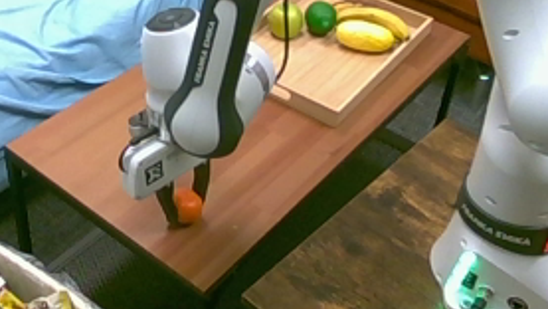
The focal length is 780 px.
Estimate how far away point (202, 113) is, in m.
0.926
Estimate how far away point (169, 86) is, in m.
1.025
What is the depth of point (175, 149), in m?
1.104
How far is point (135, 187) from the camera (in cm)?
107.6
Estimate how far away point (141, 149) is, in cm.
107.5
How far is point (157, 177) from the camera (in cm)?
109.7
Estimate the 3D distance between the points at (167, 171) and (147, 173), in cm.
3.7
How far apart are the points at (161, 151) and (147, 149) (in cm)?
2.1
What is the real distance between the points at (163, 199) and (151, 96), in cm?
17.9
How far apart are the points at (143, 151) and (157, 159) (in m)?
0.026
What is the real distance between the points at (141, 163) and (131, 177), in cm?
2.4
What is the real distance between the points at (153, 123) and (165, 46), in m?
0.130
